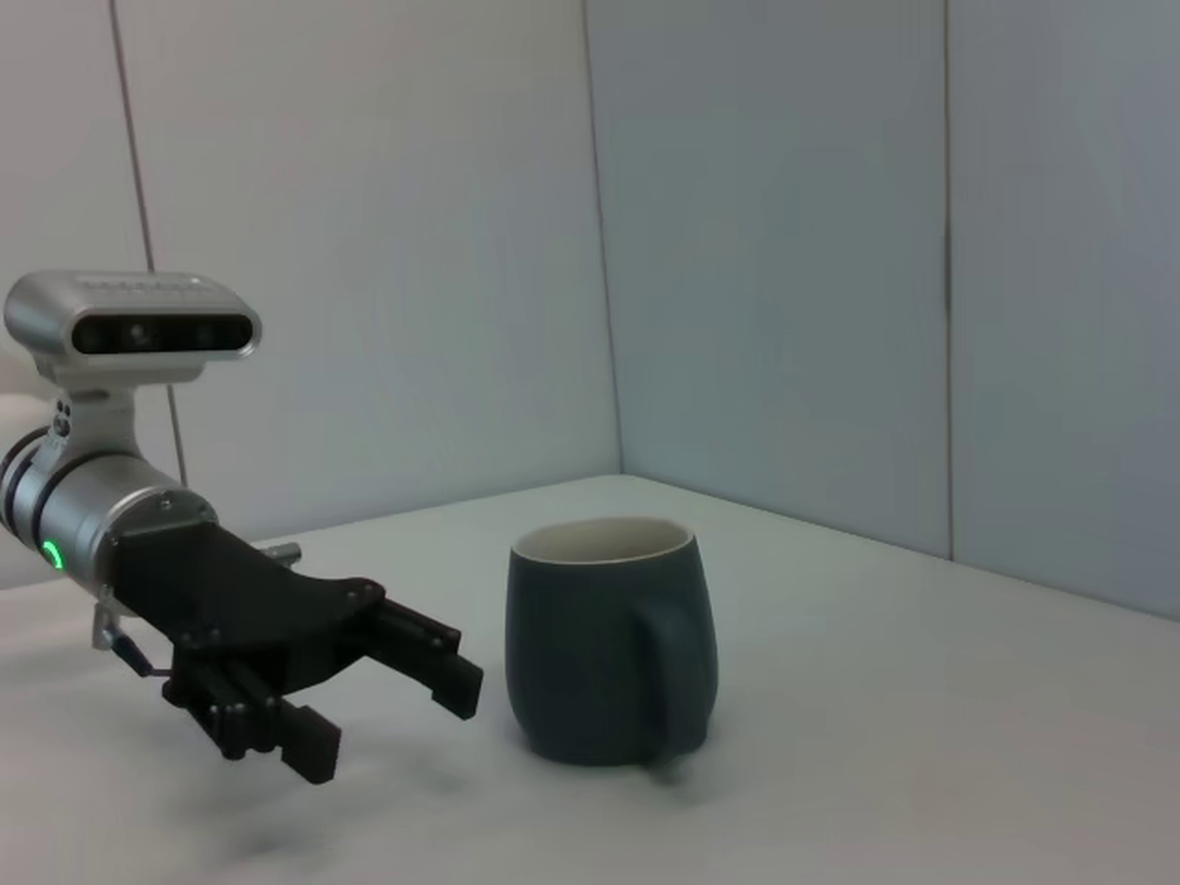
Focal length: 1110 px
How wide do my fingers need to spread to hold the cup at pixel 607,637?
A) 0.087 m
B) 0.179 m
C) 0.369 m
A)
